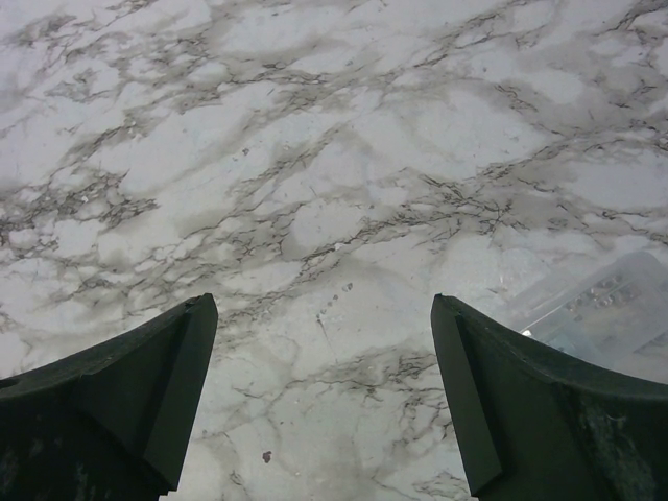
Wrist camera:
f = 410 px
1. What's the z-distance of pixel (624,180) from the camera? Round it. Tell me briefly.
Measured from the camera, pixel (624,180) is 13 inches away.
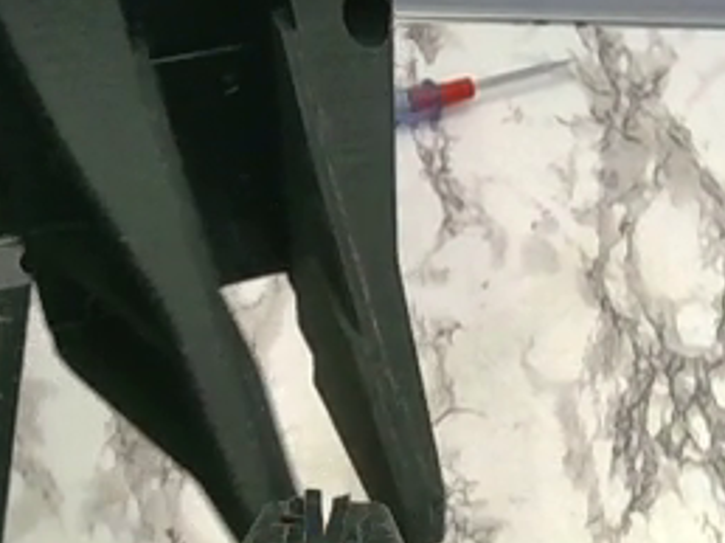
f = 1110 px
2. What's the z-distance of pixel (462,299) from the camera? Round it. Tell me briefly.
Measured from the camera, pixel (462,299) is 23 inches away.
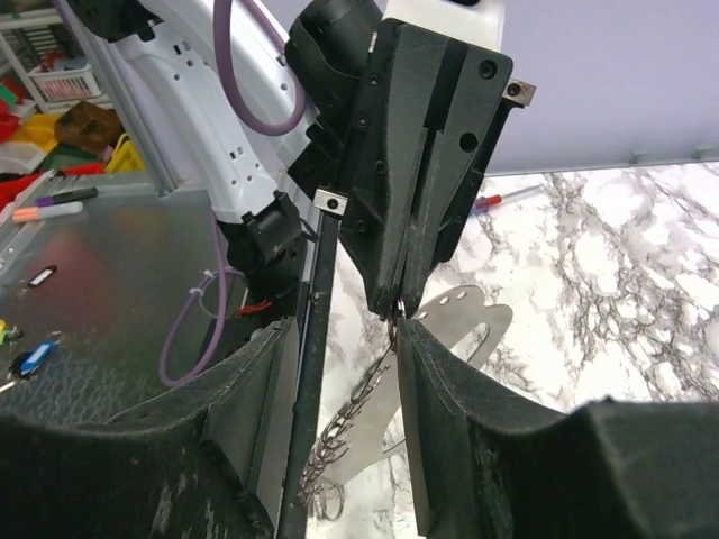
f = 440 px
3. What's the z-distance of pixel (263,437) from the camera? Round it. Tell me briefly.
Measured from the camera, pixel (263,437) is 4 inches away.
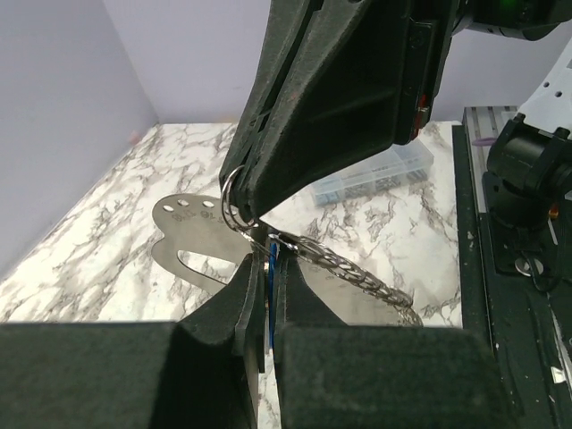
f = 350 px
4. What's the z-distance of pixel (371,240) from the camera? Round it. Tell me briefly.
Measured from the camera, pixel (371,240) is 20 inches away.
